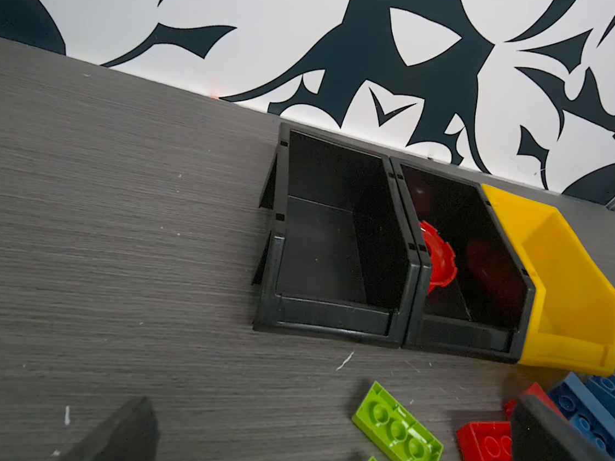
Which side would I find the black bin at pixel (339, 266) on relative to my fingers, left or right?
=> right
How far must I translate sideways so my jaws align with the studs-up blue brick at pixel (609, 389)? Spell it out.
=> two hundred seventy-nine millimetres right
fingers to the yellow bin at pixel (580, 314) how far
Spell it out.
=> four hundred seventeen millimetres
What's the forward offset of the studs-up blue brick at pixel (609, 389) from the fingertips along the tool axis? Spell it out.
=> one hundred eighty-five millimetres
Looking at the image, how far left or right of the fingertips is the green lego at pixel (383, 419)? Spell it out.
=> forty-three millimetres right
